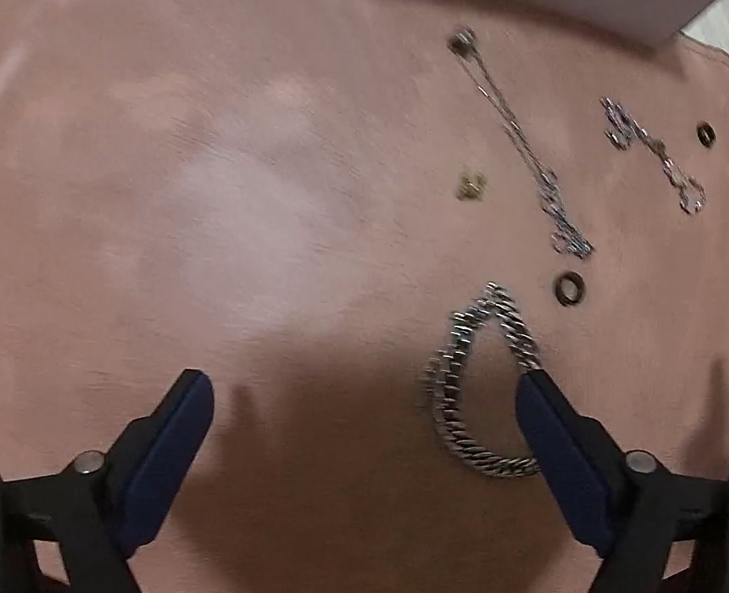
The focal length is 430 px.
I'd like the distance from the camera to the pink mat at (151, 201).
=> 14.6 centimeters
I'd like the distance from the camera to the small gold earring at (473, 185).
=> 15.6 centimeters
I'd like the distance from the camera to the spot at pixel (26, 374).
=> 13.7 centimeters
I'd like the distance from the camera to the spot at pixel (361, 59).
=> 15.5 centimeters
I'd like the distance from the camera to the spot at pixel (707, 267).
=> 16.5 centimeters
